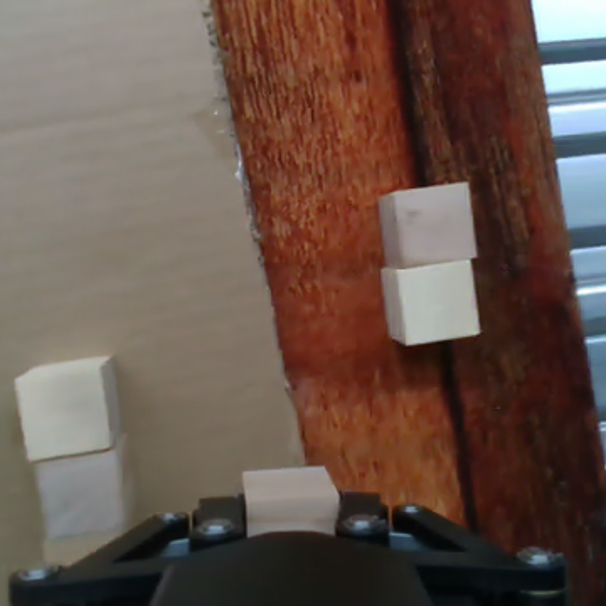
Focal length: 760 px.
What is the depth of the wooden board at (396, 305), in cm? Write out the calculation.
Physical size: about 13.1 cm
Opposite edges: (276, 325), (572, 278)
Size in pixels = sqrt((572 - 276)^2 + (325 - 278)^2) = 300 px
Distance = focal length * physical size / size in pixels = 760 * 13.1 / 300 = 33.2 cm
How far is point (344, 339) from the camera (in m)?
0.322
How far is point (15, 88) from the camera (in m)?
0.294
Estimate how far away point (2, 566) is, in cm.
30.6
